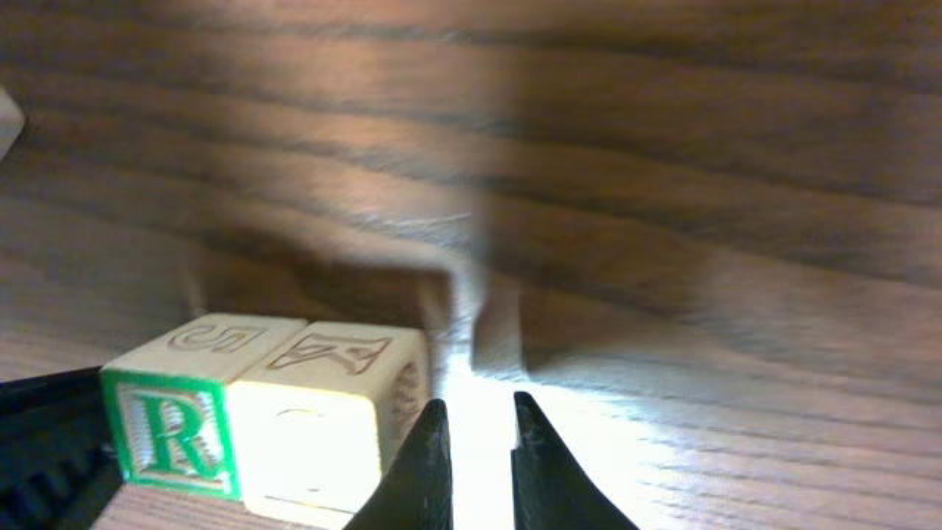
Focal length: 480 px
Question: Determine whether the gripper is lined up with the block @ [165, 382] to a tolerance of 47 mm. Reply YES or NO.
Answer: NO

